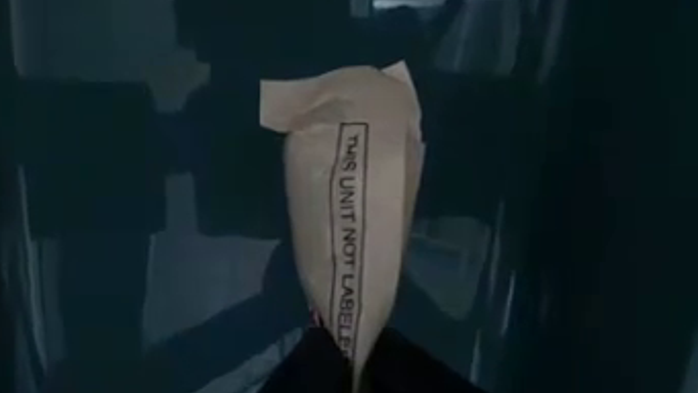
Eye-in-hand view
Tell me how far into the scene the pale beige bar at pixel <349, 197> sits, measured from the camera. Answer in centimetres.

Depth: 9.8 centimetres.

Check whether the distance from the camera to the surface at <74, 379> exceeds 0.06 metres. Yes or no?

Yes.

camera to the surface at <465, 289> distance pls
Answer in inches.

That's 6.0 inches.

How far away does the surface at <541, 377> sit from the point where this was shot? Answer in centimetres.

I'd say 15.2 centimetres.

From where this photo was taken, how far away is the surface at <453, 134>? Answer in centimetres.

I'd estimate 14.2 centimetres.

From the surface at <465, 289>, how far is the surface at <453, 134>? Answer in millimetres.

About 36 millimetres, straight-line.

